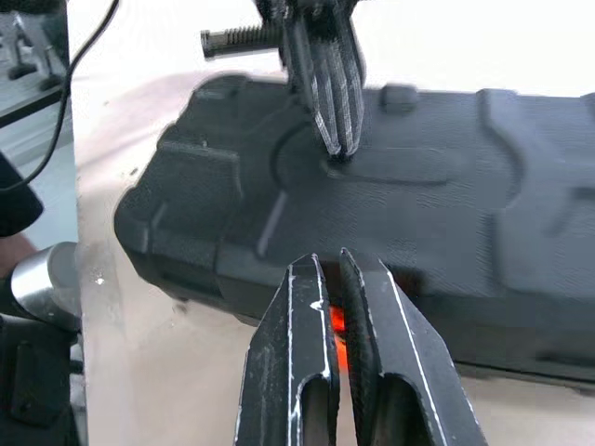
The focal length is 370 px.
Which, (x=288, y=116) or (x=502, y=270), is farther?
(x=288, y=116)

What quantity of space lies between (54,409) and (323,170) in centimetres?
28.6

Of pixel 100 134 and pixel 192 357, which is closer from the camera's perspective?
pixel 192 357

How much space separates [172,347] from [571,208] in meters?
0.181

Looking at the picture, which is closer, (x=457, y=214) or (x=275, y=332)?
(x=275, y=332)

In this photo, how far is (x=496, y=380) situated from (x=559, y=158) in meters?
0.091

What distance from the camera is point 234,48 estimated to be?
190 mm

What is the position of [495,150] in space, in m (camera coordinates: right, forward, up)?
(0.084, 0.151, 0.030)

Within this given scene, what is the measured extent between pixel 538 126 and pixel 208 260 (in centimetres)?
15.0

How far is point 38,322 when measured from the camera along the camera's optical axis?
0.314 metres

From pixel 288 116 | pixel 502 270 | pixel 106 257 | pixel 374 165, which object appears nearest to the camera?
pixel 502 270

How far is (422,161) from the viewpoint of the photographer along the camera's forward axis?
0.151 metres

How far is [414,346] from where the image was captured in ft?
0.198

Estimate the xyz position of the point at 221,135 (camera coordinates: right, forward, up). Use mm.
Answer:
(-35, 182, 44)

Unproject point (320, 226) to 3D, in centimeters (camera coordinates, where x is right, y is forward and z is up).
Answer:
(1.1, 13.9, -0.1)

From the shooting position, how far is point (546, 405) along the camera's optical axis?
0.133 metres

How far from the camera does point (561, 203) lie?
0.132 meters

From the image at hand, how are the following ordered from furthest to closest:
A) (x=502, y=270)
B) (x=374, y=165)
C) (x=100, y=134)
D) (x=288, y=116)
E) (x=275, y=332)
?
(x=100, y=134), (x=288, y=116), (x=374, y=165), (x=502, y=270), (x=275, y=332)

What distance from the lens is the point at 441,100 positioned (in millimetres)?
173

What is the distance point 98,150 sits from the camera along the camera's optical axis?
0.291 meters

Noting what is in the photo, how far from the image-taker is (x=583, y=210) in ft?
0.425

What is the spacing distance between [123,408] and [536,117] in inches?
9.00

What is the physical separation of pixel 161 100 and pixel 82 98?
9.0cm
